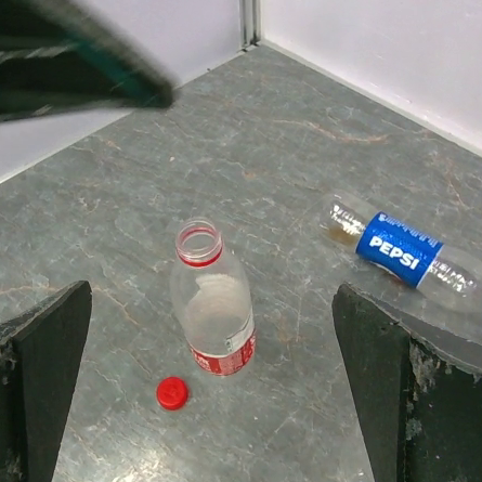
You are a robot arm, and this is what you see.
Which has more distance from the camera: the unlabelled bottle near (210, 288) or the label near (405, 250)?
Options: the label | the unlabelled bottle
the label
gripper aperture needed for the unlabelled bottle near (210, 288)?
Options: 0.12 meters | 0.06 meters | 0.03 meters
0.06 meters
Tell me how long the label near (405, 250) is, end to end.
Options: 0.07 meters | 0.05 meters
0.07 meters
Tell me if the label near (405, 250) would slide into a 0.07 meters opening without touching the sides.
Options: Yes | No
Yes
